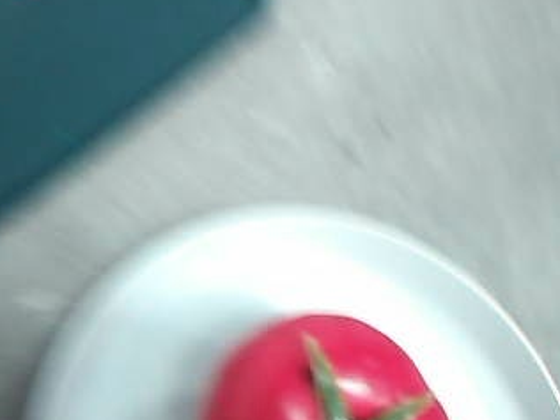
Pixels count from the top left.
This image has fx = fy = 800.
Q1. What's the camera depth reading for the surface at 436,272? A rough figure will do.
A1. 32cm

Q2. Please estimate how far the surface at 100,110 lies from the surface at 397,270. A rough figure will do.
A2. 14cm

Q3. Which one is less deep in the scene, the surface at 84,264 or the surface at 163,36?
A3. the surface at 84,264

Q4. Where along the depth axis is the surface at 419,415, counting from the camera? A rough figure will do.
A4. 24cm

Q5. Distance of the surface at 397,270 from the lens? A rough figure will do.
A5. 32cm

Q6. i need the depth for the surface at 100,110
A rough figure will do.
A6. 34cm

